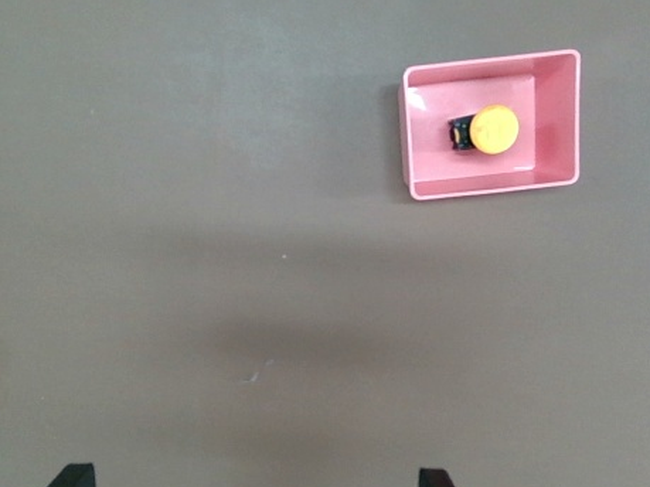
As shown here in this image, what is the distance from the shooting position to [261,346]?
56.6 cm

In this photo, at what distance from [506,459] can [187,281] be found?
1.312ft

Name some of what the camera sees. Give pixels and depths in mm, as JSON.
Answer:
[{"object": "yellow button", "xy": [494, 128], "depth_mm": 461}, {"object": "pink box", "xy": [494, 187], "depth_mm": 493}]

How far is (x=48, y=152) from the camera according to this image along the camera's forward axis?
52.3 cm

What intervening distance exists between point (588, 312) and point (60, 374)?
560 millimetres

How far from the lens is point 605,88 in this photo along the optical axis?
0.54 meters

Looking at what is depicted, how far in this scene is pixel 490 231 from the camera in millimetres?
558

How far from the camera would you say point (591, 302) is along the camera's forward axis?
1.889 ft

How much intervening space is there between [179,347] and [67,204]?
0.18m

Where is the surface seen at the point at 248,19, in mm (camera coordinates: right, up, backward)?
(-71, 205, -513)

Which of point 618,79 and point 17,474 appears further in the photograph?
point 17,474

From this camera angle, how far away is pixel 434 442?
59.4 cm

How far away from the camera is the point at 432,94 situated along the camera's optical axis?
20.90 inches

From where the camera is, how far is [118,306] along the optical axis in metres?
0.55

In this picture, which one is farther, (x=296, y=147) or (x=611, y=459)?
(x=611, y=459)

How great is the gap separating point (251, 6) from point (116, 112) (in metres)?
0.16

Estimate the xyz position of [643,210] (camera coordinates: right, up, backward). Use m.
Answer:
(0.317, 0.032, -0.562)
